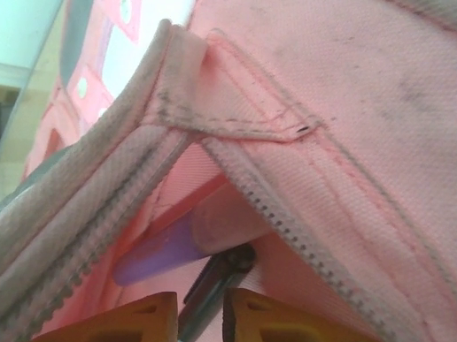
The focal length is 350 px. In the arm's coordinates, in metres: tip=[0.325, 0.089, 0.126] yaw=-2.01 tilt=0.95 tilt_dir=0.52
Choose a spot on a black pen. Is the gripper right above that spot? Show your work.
Black pen: at (216, 286)
Spot straight below the gripper: (370, 261)
Error right in the image ≈ -0.014 m
Error up in the image ≈ 0.001 m
Image right, in the arm's axes = (cos(yaw), sin(yaw)) = (cos(-2.01), sin(-2.01)) = (-0.425, -0.905)
Image up, in the arm's axes = (-sin(yaw), cos(yaw)) = (0.905, -0.425)
Move = error right × image right + error up × image up = -0.014 × (-0.425, -0.905) + 0.001 × (0.905, -0.425) = (0.007, 0.012) m
New position = tip + move = (0.325, 0.089) + (0.007, 0.012) = (0.332, 0.101) m
Length of the move = √(0.007² + 0.012²) = 0.014 m
Lined up (within 0.02 m)? 0.014 < 0.02, so yes
